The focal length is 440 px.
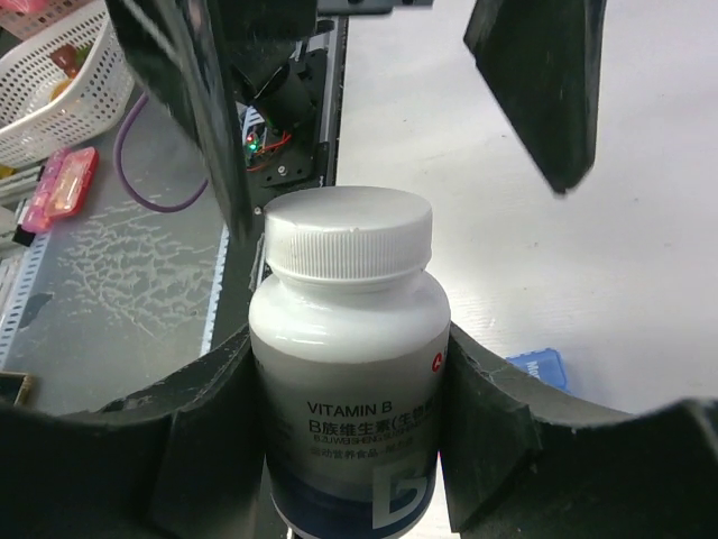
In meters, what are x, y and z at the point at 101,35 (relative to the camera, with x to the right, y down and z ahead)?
(-0.381, -0.349, 0.642)

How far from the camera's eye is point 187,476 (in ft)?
0.228

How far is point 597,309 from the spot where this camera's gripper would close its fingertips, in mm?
246

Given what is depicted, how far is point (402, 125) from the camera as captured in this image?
1.518 feet

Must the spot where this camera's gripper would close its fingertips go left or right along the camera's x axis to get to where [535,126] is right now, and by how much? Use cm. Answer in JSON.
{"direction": "right", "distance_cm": 5.4}

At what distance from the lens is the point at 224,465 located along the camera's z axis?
8.8 centimetres

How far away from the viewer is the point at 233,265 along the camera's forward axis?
47.6cm

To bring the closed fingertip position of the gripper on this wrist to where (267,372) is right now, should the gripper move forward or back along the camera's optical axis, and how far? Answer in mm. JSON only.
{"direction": "back", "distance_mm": 51}

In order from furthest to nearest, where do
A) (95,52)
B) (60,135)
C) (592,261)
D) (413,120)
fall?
(60,135)
(95,52)
(413,120)
(592,261)

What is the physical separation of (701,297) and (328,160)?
1.168 feet

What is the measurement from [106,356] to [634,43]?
628mm

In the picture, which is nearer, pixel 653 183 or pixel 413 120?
pixel 653 183

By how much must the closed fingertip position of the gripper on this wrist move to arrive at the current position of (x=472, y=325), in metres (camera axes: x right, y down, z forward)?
(0.093, 0.027, 0.202)

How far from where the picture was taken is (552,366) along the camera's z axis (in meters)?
0.297

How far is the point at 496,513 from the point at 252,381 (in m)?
0.062

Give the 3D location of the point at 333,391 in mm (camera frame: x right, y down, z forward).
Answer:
(-5, 25, 91)

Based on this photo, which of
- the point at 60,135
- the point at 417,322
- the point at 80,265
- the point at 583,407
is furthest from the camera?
the point at 60,135

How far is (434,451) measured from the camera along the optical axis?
0.373ft

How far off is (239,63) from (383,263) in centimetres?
38.2

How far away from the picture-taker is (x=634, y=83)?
1.228ft

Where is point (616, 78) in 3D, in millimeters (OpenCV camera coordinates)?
(228, -170, 383)

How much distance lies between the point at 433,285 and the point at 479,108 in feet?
1.247

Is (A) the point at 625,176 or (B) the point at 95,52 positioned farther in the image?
(B) the point at 95,52

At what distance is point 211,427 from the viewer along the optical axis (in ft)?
0.263

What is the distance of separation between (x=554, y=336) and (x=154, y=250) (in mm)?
460

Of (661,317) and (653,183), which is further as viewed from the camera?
(653,183)

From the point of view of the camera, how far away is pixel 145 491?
6.0 centimetres
